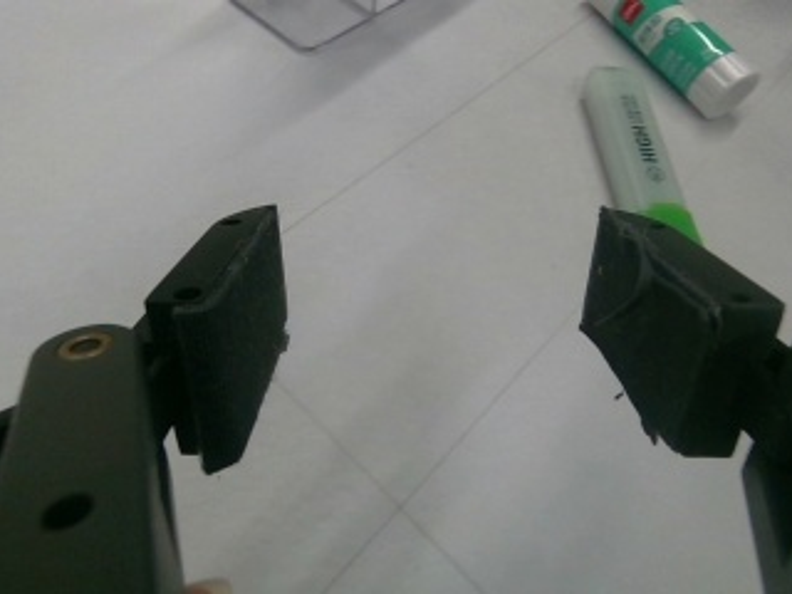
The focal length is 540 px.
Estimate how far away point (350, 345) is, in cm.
17.2
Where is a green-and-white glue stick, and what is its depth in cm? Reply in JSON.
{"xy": [634, 159], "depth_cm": 20.7}
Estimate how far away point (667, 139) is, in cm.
23.5
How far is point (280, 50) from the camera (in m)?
0.24
